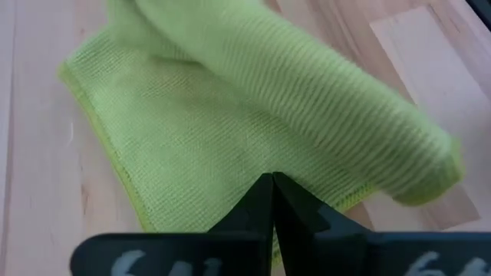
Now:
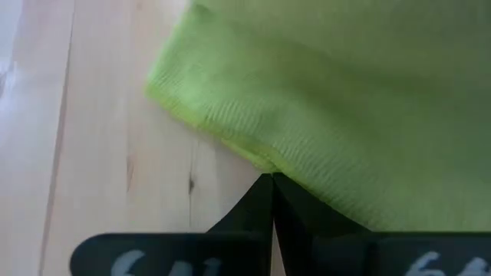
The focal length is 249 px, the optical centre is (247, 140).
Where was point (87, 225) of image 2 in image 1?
[40, 257]
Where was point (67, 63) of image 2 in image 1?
[7, 102]
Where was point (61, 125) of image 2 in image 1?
[6, 164]
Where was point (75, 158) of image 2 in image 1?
[23, 194]
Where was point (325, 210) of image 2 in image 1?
on the gripper
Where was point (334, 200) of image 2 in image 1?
hidden
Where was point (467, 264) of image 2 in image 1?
on the gripper
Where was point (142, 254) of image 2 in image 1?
on the gripper
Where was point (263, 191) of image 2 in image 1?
on the gripper
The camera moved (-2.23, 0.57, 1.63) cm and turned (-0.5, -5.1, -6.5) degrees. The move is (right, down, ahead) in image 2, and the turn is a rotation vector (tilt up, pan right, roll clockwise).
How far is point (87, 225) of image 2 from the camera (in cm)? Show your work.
Same point in image 1: (40, 257)
Lens distortion: small
With the camera's turn undone = (40, 257) rotated by (0.5, 5.1, 6.5) degrees = (65, 225)
Parallax in x = 65 - 87 = -22 px
Pixels from centre = 65 - 247 = -182 px
Depth = (focal length * move right - pixels from centre * move ahead) / parallax = (249 * (-2.23) - (-182) * 1.63) / (-22) = (-555.27 - (-296.66)) / (-22) = -258.61 / (-22) = 11.8 cm
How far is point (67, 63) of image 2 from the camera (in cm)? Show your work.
Same point in image 1: (7, 102)
Lens distortion: small
With the camera's turn undone = (7, 102) rotated by (0.5, 5.1, 6.5) degrees = (51, 79)
Parallax in x = 51 - 67 = -16 px
Pixels from centre = 51 - 247 = -196 px
Depth = (focal length * move right - pixels from centre * move ahead) / parallax = (249 * (-2.23) - (-196) * 1.63) / (-16) = (-555.27 - (-319.48)) / (-16) = -235.79 / (-16) = 14.7 cm
